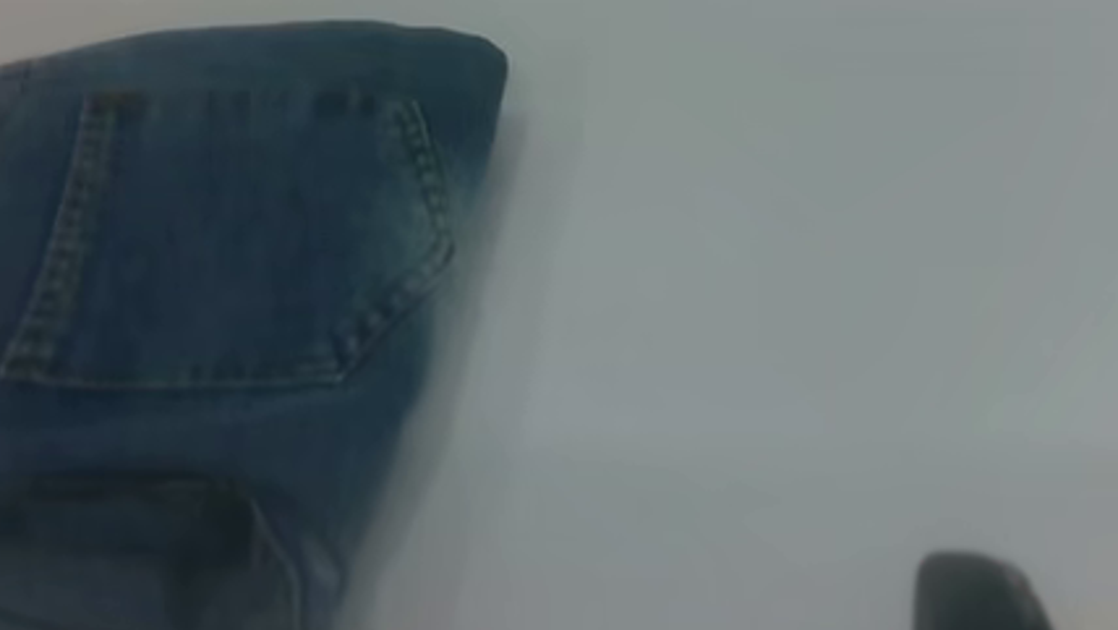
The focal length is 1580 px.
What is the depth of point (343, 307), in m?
0.43
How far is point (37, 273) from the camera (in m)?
0.43
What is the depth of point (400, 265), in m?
0.44
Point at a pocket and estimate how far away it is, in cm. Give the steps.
Position in the image: (246, 236)
Edge pixels: (50, 239), (450, 239)
Apparent size = 450 − 50 = 400 px
Physical size ≈ 10.9 cm
Depth = focal length × physical size / apparent size = 1580 × 10.9 / 400 = 43.1 cm
